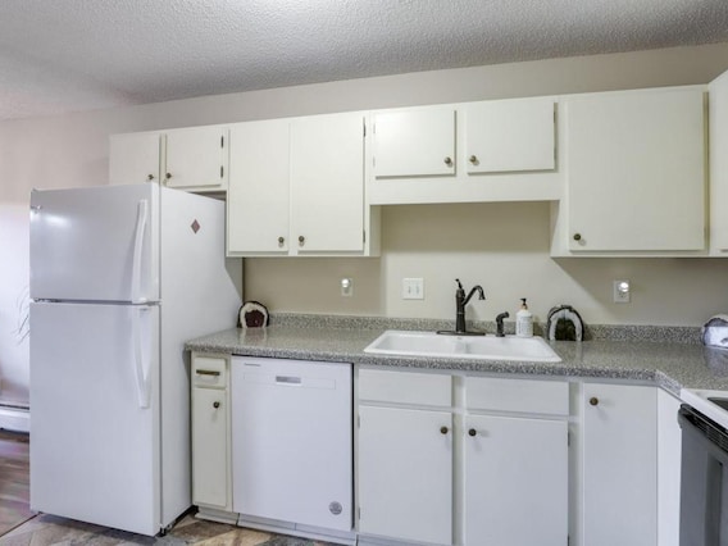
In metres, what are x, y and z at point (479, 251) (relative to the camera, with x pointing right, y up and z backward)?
(0.64, 0.12, -2.26)

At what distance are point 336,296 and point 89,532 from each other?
1684 millimetres

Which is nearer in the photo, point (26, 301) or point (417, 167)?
point (417, 167)

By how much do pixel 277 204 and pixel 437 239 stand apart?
0.91 metres

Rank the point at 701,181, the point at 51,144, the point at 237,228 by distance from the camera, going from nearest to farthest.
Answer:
1. the point at 701,181
2. the point at 237,228
3. the point at 51,144

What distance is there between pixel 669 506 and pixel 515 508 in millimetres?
513

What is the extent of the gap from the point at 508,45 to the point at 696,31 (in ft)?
2.74

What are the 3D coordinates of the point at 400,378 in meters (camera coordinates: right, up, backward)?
(0.15, -0.45, -1.74)

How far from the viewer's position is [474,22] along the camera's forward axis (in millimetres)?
1844

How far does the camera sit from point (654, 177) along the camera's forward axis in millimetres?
1788

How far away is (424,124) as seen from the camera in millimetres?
2004

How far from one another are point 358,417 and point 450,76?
6.17 ft

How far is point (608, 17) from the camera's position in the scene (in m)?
1.81

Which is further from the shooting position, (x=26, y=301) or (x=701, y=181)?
(x=26, y=301)

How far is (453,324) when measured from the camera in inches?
89.5

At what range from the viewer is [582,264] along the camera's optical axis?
2.16 metres

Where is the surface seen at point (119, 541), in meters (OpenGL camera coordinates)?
(-1.13, -1.25, -1.88)

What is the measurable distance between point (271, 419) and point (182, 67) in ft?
6.43

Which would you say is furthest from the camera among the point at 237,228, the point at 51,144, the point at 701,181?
the point at 51,144

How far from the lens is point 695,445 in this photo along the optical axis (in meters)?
1.19

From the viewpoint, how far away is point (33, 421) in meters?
1.98

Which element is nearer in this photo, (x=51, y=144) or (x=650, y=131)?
(x=650, y=131)

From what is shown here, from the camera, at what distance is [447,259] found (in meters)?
2.30
